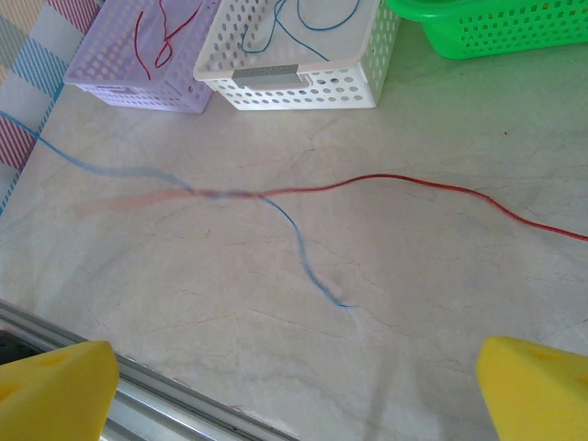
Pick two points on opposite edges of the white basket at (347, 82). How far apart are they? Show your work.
Physical size ≈ 21.7 cm
Edges: (199, 55), (390, 55)
Size in pixels = 390 − 199 = 191 px
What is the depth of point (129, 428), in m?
0.388
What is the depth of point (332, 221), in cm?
36.5
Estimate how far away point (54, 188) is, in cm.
62.6
